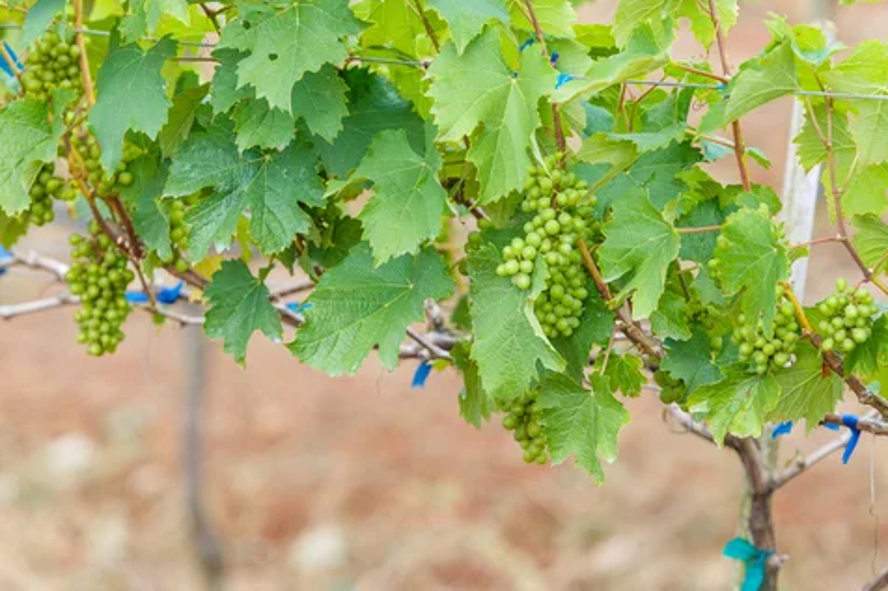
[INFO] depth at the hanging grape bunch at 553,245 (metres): 1.44
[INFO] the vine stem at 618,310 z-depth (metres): 1.50
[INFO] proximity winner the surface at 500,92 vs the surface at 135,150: surface at 500,92
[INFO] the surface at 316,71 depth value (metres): 1.47
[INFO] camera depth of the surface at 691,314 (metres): 1.52
